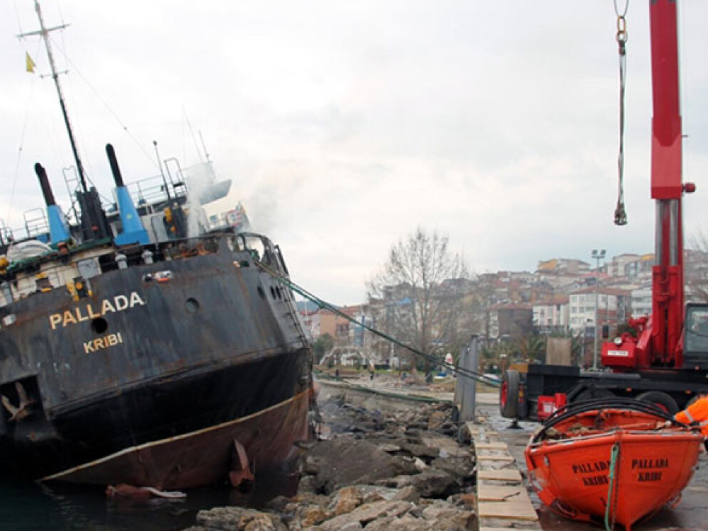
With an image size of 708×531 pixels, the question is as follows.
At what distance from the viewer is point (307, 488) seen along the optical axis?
15963mm

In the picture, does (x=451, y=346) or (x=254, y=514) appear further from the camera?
(x=451, y=346)

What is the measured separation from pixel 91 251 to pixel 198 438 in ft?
15.6

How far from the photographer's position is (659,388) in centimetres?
1655

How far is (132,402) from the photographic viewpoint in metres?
15.1

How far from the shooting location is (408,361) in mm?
65257

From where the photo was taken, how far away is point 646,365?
17273 mm

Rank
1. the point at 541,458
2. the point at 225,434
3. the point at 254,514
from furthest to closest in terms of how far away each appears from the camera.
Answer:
the point at 225,434 → the point at 254,514 → the point at 541,458

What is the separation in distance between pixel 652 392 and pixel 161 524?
33.2 ft

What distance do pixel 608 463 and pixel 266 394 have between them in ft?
32.8

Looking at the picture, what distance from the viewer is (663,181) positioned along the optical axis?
16.4 m

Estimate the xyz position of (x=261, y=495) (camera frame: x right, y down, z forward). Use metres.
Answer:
(-1.95, 4.84, 16.65)

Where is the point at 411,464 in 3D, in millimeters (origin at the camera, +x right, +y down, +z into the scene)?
(1180, 4099, 16297)

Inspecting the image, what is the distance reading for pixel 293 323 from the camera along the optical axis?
20158 millimetres

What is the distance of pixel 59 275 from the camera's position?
16553 mm

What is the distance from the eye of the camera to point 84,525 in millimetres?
14027

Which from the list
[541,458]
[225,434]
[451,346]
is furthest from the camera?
[451,346]

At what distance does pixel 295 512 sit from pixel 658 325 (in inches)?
347

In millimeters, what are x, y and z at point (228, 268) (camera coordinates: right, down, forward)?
(-2680, 62, 16950)

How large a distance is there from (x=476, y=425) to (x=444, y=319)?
3843cm

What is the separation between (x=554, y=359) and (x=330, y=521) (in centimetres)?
1123

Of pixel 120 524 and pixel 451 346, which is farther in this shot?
pixel 451 346

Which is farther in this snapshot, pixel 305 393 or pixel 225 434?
pixel 305 393
